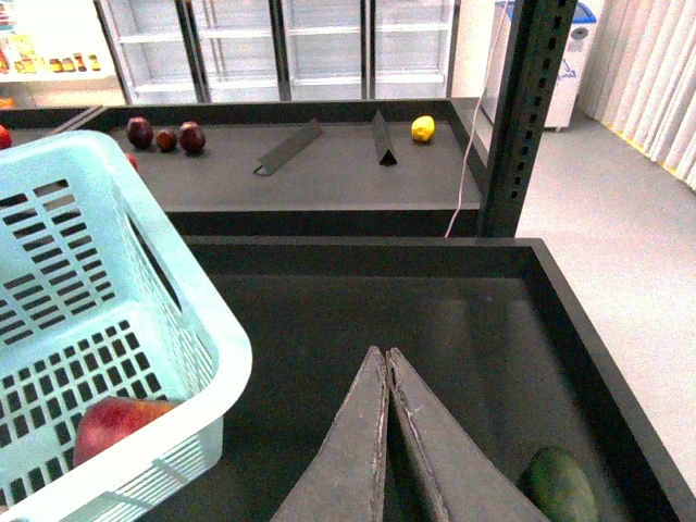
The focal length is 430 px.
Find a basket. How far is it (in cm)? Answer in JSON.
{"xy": [131, 315], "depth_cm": 46.5}
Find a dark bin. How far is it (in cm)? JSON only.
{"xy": [606, 360], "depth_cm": 52.6}
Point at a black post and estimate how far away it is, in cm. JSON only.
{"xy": [530, 109], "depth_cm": 62.8}
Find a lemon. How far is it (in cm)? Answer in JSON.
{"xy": [423, 128], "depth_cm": 123.8}
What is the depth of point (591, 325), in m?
0.579
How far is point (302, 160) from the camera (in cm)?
117.1
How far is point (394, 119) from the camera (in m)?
1.420
